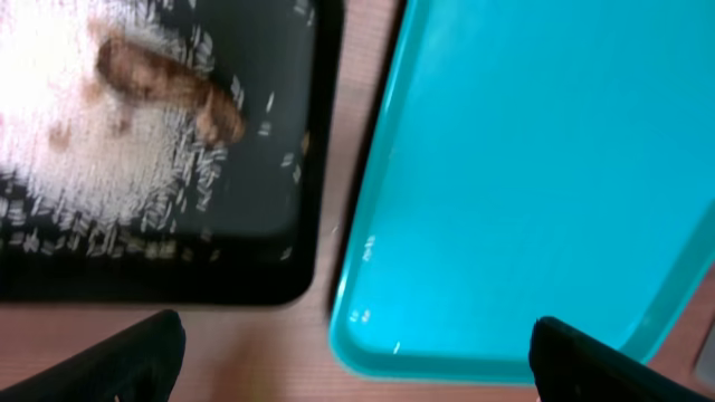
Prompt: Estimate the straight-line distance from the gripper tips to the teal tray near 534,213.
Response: 8.5 inches away.

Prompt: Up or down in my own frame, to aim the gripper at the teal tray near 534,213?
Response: The gripper should go down.

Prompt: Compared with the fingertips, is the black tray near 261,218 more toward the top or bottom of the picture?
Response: The black tray near 261,218 is nearer the top of the picture than the fingertips.

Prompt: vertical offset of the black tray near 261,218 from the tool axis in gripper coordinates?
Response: The gripper should go 1.5 inches down.

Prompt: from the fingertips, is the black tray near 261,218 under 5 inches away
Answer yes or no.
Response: no

